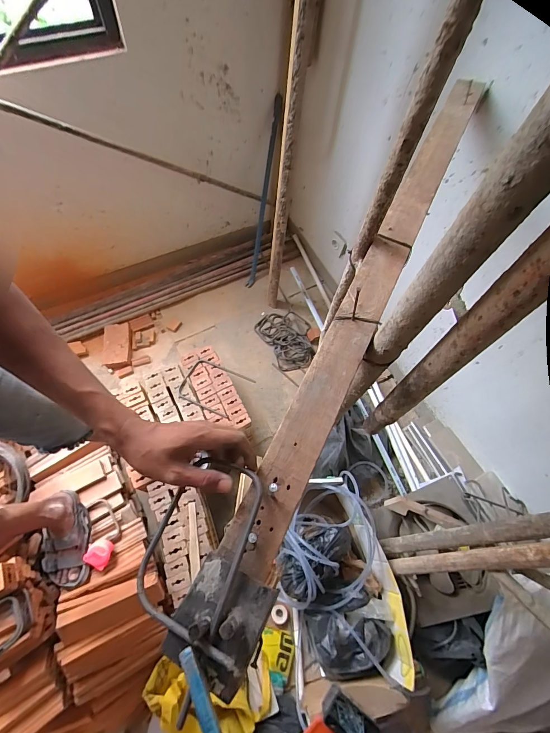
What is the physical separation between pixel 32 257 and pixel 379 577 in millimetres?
1682

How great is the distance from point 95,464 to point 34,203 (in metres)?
0.924

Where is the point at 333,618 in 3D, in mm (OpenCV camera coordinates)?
(168, 723, 965)

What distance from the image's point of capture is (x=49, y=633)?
0.833 meters

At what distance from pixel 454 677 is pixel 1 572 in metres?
1.264

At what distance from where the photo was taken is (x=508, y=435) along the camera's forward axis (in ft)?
3.527

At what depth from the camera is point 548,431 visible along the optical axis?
96.7 centimetres

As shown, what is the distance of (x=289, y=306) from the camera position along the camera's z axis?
1603mm

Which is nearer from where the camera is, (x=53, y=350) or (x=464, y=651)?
(x=53, y=350)

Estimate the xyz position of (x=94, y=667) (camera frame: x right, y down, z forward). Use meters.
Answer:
(-0.444, 0.740, 0.826)

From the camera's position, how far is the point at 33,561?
36.60 inches

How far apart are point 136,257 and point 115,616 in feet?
4.457

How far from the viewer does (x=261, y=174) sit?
1.400m

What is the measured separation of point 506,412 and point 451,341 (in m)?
0.866

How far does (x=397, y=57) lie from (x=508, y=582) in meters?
1.249

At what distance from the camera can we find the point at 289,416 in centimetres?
41.2

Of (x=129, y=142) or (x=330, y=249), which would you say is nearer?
(x=129, y=142)

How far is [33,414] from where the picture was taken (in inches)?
22.20

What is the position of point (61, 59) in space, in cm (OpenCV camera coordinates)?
(-58.0, -83.4, 91.2)

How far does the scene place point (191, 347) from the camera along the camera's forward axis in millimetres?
1507

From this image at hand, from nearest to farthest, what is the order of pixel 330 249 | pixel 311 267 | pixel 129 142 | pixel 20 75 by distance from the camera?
pixel 20 75, pixel 129 142, pixel 330 249, pixel 311 267

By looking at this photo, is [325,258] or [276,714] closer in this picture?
[276,714]

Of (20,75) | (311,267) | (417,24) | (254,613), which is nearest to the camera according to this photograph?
(254,613)
